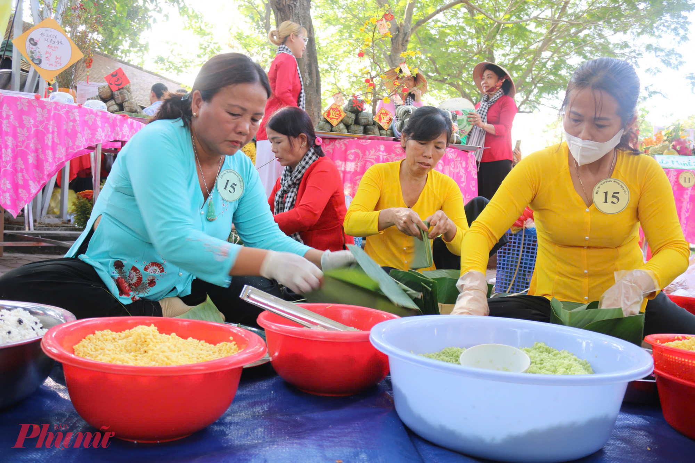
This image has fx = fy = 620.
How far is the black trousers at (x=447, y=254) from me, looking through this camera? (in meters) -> 2.54 m
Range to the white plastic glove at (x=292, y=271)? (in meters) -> 1.53 m
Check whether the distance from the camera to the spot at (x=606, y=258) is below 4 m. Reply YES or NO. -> YES
